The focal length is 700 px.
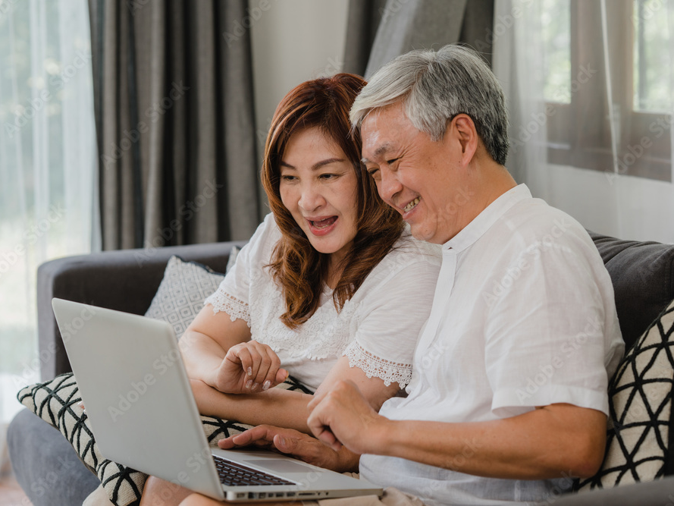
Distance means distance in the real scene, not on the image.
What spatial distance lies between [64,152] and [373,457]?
2.07m

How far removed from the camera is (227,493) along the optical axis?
0.96 meters

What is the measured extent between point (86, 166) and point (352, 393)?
2.11 m

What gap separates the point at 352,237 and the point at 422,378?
0.40m

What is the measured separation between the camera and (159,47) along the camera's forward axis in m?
2.77

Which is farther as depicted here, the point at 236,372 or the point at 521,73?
the point at 521,73

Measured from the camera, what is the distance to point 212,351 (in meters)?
1.61

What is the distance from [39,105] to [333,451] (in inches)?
80.0

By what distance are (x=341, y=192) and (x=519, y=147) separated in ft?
3.08

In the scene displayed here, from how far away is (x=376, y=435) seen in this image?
1.02 m

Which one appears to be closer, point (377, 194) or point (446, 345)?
point (446, 345)

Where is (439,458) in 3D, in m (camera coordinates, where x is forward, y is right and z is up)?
(0.98, 0.14, -0.29)

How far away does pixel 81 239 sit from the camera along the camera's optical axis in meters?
2.86

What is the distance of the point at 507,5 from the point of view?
222 centimetres

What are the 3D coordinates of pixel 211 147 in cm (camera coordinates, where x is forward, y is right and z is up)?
(291, -52, 44)

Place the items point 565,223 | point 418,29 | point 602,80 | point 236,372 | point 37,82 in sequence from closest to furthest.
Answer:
1. point 565,223
2. point 236,372
3. point 602,80
4. point 418,29
5. point 37,82

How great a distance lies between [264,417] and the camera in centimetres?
139

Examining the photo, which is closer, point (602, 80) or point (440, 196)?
point (440, 196)

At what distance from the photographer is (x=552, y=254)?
3.25 feet

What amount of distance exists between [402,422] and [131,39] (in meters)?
2.33

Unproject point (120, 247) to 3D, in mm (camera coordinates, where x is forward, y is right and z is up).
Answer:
(2861, -880, 22)

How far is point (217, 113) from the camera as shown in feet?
9.74

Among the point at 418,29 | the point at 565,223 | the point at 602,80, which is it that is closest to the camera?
the point at 565,223
